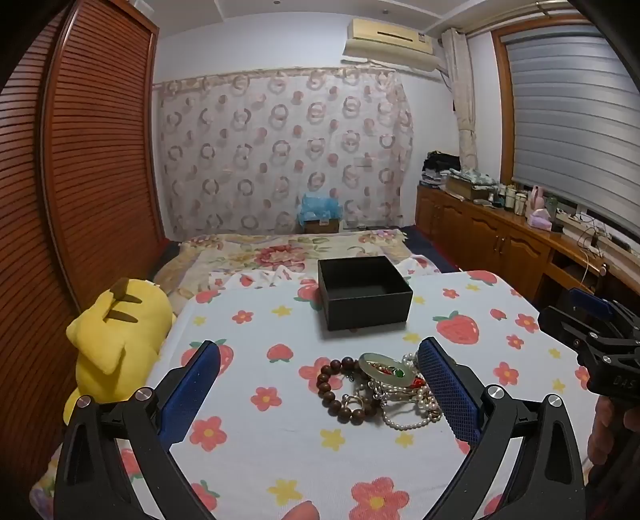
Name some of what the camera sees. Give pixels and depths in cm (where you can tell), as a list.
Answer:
- brown slatted wardrobe [80, 160]
- open black box [363, 292]
- yellow plush toy [116, 340]: 39.5 cm
- brown wooden bead bracelet [339, 390]
- pale jade bangle [387, 371]
- floral blanket [288, 253]: 131.3 cm

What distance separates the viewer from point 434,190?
6.426 ft

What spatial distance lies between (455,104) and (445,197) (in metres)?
0.965

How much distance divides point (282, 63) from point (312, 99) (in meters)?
0.462

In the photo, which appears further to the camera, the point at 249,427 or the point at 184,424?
the point at 249,427

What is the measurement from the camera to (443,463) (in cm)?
16.6

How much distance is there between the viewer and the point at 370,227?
2.273 meters

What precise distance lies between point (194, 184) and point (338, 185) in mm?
1312

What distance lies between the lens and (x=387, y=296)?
33.9 centimetres

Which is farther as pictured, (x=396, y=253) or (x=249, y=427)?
(x=396, y=253)

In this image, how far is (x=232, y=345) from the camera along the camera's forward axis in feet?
1.087

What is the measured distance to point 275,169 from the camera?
6.503 ft

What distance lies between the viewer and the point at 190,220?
2.043 meters

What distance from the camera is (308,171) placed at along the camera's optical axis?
2.043m

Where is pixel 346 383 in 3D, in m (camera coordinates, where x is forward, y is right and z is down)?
(0.273, 0.032, 0.134)

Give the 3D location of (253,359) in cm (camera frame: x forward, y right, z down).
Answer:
(30.9, -9.0, 11.8)

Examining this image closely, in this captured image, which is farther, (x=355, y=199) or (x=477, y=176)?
(x=355, y=199)

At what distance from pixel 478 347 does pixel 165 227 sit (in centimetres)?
250.6
